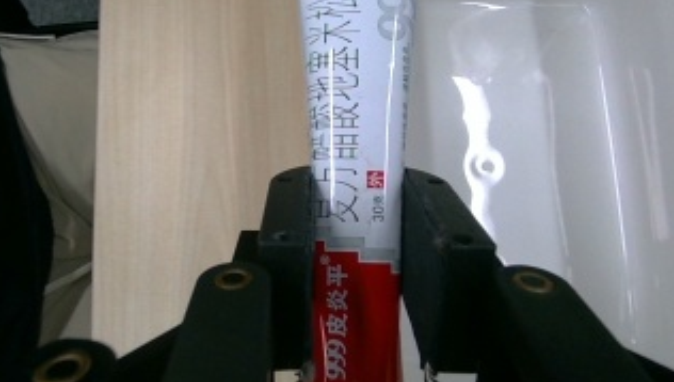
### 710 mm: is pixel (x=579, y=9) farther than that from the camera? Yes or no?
no

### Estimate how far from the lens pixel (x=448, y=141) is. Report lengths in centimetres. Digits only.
28.4

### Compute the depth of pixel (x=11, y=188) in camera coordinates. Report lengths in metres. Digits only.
0.323

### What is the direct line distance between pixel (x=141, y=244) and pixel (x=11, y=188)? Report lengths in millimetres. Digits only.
141

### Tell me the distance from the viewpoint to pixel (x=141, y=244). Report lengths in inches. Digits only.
10.4

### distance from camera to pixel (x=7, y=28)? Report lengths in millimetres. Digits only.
492

